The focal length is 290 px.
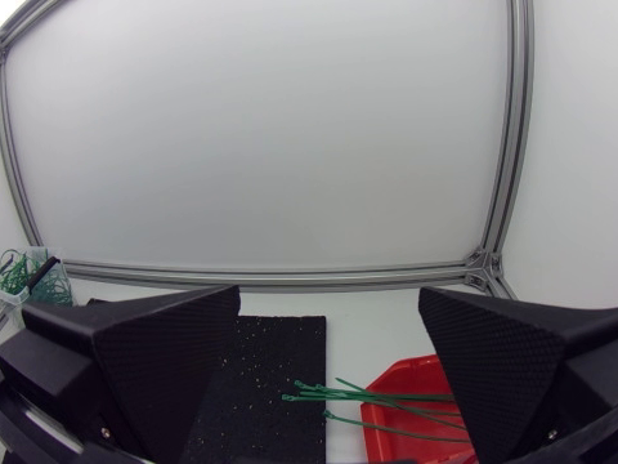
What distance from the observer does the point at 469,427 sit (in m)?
0.071

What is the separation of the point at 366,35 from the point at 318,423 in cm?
60.6

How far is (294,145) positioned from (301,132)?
2.8cm

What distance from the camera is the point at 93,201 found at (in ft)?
1.980

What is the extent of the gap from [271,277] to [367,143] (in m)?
0.341

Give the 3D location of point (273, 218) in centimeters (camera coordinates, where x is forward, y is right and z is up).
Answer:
(59.1, -7.2, 2.7)

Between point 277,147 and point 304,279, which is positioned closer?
point 277,147

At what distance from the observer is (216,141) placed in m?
0.515

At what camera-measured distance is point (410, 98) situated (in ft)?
1.479

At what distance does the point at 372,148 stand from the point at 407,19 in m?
0.246

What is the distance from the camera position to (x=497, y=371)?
0.059 metres

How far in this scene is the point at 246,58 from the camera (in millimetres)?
433

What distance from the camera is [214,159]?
0.534 metres

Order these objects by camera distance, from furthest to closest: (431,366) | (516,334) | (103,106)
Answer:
(103,106) > (431,366) > (516,334)

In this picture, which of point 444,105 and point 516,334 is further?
point 444,105

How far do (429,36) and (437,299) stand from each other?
1.595 ft

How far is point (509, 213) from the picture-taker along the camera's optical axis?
0.499 meters

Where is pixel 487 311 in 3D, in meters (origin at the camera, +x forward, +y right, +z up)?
(0.065, 0.047, -0.022)

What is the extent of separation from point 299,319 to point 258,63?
0.468 m

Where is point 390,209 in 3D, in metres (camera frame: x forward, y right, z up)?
(0.565, 0.162, 0.044)

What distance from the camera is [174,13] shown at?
1.260ft

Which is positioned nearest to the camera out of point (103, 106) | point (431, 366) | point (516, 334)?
point (516, 334)
